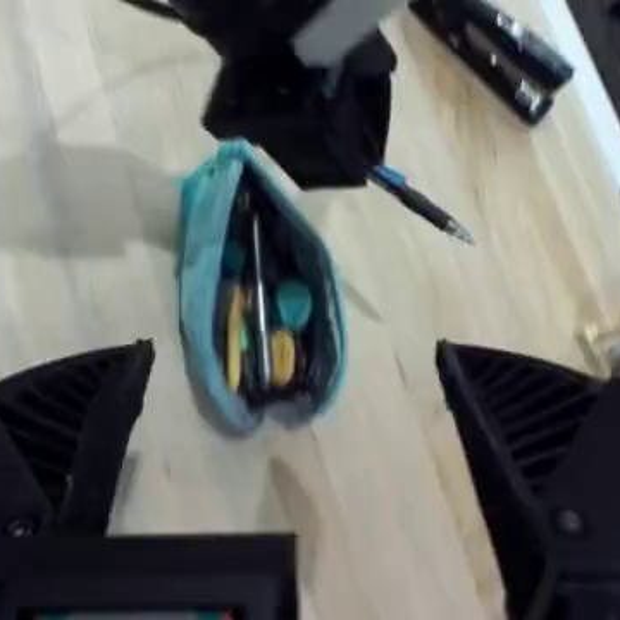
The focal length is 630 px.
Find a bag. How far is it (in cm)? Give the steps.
Position in the image: (233, 173)
Opposite edges: (180, 296), (335, 274)
Apparent size = √((335 - 180)² + (296 - 274)²) = 157 px
Actual size ≈ 11.4 cm
Distance from the camera = focal length × actual size / apparent size = 630 × 11.4 / 157 = 45.7 cm
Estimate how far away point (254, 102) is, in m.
0.282
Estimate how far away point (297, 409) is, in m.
0.486
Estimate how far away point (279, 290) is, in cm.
49.9
